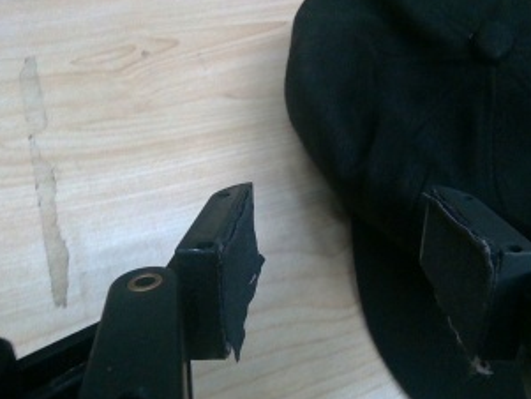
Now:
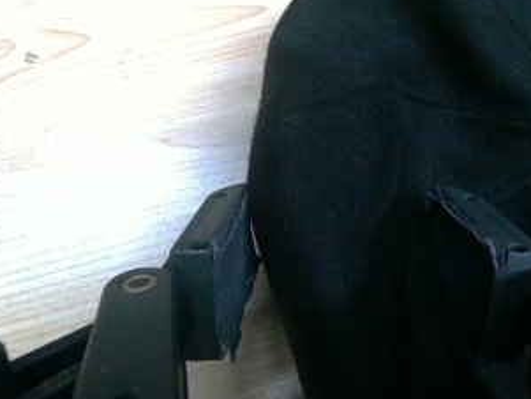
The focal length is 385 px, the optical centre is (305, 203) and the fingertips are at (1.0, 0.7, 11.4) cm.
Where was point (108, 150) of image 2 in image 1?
[195, 101]
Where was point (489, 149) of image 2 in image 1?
[428, 76]
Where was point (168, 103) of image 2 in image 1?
[229, 75]
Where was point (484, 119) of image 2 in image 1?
[423, 59]
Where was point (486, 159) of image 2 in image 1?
[427, 83]
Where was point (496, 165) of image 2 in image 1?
[434, 85]
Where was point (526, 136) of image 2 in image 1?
[448, 63]
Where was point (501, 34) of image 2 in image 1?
[424, 6]
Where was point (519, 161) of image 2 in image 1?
[446, 80]
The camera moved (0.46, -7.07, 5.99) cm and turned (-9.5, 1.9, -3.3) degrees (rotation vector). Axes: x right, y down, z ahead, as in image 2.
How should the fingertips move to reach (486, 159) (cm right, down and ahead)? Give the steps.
Same point in image 1: (427, 83)
Lens distortion: small
Corrected for the turn = (427, 83) rotated by (9.5, -1.9, 3.3) degrees = (430, 18)
Parallax in y = 18 - 159 = -141 px
Pixels from centre = 18 - 203 = -185 px
Depth = (focal length * move down - pixels from centre * move ahead) / parallax = (385 * (-7.07) - (-185) * 5.99) / (-141) = (-2721.95 - (-1108.15)) / (-141) = -1613.8 / (-141) = 11.4 cm
Right of the camera = (x - centre x) * depth / focal length = (486 - 305) * 11.4 / 385 = 5.4 cm
Down from the camera = (y - centre y) * depth / focal length = (159 - 203) * 11.4 / 385 = -1.3 cm
From the fingertips = (right, down, depth) - fingertips = (5.4, -1.3, 11.4) - (1.0, 0.7, 11.4) = (4.4, -2.0, 0.0) cm
Between the fingers? no
